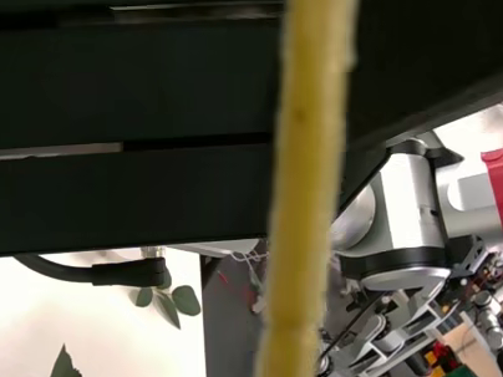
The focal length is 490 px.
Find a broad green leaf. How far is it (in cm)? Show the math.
Position in the image: (184, 299)
Opposite edges: (179, 286), (192, 315)
Size in pixels = sqrt((192 - 179)**2 + (315 - 286)**2) = 32 px
Actual size ~ 4.7 cm
Depth = focal length * actual size / size in pixels = 490 * 4.7 / 32 = 72.0 cm
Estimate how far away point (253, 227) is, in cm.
10.2
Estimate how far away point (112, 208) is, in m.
0.10
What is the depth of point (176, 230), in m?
0.10
